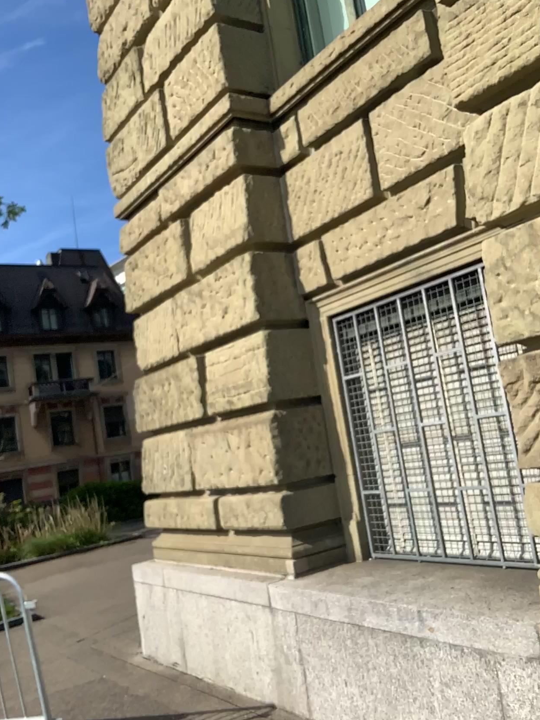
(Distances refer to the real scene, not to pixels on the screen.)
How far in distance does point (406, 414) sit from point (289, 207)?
4.86 feet

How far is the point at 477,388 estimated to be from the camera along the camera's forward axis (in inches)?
142

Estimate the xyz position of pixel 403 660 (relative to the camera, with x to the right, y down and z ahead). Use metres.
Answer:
(0.60, 1.36, 3.14)

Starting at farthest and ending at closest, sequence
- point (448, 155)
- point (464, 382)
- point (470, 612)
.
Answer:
1. point (464, 382)
2. point (448, 155)
3. point (470, 612)

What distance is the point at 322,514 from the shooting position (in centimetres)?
430

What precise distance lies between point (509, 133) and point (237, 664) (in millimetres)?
3273

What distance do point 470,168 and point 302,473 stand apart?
2.11m

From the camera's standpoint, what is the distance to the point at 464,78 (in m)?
2.90

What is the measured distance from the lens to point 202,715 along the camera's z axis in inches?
160

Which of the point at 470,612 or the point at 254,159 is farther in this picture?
the point at 254,159

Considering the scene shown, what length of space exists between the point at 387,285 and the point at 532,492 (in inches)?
60.1

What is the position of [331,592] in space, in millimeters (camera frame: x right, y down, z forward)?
(322, 1213, 3617)

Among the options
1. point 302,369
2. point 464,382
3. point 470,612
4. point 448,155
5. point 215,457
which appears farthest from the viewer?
point 215,457

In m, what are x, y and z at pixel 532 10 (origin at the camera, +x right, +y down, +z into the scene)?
(0.99, -1.32, 2.63)

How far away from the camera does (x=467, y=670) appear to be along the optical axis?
9.27 feet

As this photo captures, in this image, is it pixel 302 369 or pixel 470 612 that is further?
pixel 302 369

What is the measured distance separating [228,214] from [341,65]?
45.0 inches

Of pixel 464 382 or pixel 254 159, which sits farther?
pixel 254 159

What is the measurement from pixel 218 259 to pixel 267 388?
957 mm

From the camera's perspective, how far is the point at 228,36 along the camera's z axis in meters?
4.60

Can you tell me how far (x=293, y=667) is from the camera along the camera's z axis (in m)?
3.80

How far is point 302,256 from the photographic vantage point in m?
4.36

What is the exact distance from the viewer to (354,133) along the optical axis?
12.9ft
